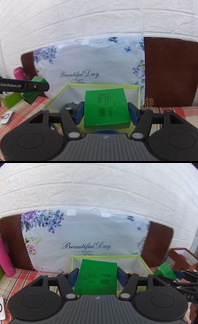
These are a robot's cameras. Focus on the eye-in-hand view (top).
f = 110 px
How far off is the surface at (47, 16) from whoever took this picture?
14.0 in.
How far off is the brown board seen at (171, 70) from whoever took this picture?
11.0 in.
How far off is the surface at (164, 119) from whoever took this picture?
2.7 in.
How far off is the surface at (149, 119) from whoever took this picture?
2.9 in.
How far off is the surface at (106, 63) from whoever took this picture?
13.5 in.
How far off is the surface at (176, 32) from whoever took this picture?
9.6 in.
